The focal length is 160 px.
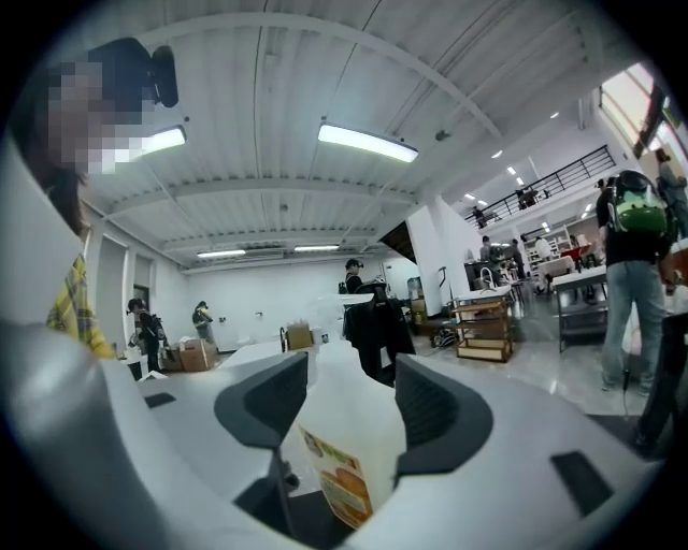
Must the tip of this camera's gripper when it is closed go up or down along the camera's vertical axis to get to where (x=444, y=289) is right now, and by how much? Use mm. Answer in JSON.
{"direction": "down", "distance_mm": 237}

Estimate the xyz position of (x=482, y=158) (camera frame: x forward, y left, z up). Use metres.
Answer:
(1.682, -2.004, 1.757)

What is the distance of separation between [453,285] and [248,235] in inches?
171.79

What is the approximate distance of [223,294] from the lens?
4.309 metres

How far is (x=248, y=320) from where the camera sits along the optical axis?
4.486 m

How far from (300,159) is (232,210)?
1.629m

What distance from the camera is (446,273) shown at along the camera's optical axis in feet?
10.197

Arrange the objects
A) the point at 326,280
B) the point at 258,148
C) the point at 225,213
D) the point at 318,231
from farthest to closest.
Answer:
the point at 326,280 → the point at 318,231 → the point at 225,213 → the point at 258,148

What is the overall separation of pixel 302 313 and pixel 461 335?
434.9cm

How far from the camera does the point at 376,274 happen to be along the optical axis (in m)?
5.485

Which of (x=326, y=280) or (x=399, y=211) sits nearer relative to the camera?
(x=399, y=211)

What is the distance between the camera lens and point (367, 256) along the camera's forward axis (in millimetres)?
5542

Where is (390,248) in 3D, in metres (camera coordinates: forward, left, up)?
(5.547, -1.506, 0.957)

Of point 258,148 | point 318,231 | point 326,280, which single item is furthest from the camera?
point 326,280

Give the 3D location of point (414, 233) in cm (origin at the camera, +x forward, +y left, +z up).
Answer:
(353.1, -153.6, 97.8)

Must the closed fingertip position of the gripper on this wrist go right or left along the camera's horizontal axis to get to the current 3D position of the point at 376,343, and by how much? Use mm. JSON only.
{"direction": "right", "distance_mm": 232}

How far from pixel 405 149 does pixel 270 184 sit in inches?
73.59

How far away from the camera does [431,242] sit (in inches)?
137.67

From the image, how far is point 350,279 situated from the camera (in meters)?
2.518

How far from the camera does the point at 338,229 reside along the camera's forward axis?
13.869ft

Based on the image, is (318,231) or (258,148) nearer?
(258,148)

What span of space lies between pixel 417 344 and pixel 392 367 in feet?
6.205

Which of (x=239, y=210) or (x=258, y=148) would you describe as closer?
(x=258, y=148)

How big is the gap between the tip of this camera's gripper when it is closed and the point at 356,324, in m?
1.054

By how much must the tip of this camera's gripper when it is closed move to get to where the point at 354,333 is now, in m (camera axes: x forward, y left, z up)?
(0.995, -0.052, -0.352)

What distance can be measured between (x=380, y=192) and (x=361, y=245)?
261.3 centimetres

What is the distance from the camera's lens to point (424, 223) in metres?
3.571
